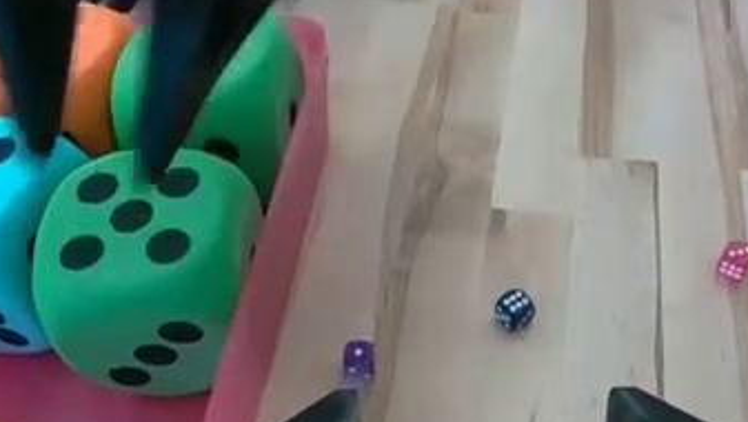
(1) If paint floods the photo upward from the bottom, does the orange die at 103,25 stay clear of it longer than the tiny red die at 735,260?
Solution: Yes.
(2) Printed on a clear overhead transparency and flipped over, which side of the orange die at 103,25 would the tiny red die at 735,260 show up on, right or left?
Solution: Left.
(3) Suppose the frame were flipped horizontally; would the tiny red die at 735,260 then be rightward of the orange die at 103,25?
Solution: No.
